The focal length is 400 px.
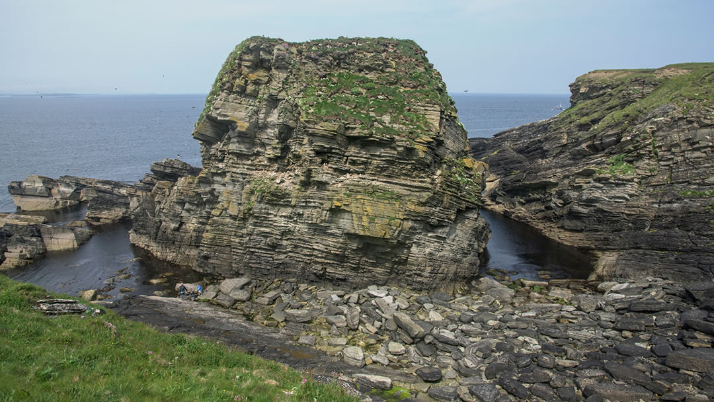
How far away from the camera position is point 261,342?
21.5 m

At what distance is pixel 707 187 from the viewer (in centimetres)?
3334

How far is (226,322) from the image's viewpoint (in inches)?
951

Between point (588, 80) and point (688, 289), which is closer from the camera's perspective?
point (688, 289)

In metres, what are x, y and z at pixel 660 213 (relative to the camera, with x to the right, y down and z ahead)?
(26.26, 1.06, 34.50)

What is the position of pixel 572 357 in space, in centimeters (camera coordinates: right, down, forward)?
(1058, 766, 1952)

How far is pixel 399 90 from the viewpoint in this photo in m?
30.7

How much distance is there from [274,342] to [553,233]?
115 ft

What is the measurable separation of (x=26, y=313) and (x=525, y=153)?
64.0 meters

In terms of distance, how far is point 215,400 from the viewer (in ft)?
35.0

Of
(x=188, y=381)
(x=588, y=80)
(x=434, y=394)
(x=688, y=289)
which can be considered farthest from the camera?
(x=588, y=80)

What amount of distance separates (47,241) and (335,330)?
32.8m

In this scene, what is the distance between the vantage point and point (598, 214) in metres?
39.1

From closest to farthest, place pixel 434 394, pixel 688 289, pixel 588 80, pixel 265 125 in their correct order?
1. pixel 434 394
2. pixel 688 289
3. pixel 265 125
4. pixel 588 80

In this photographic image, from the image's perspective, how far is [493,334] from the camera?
73.1ft

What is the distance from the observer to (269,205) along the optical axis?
3005 centimetres

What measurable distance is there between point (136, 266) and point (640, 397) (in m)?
36.5

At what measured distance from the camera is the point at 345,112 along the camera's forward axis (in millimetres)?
28828

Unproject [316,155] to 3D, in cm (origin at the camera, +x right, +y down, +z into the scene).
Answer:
(-295, -329, 2894)

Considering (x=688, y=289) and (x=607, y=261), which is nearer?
(x=688, y=289)

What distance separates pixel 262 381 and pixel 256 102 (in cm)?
2425

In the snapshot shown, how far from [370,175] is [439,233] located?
6.30m

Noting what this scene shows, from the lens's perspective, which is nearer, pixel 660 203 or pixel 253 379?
pixel 253 379
